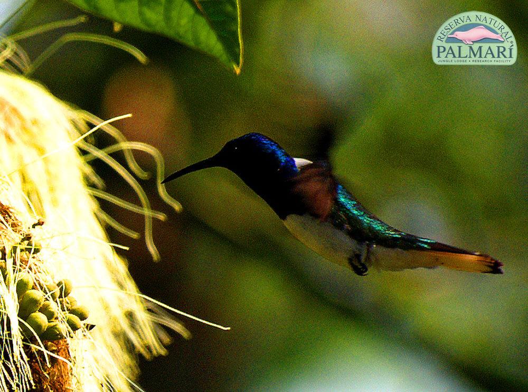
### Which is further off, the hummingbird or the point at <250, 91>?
The point at <250, 91>.

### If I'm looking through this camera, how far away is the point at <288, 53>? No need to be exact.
About 43 centimetres.

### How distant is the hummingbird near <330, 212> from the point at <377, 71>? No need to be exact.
About 15 centimetres.

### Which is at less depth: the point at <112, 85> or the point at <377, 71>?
The point at <112, 85>.

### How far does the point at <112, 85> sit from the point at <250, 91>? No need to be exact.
About 6 centimetres.

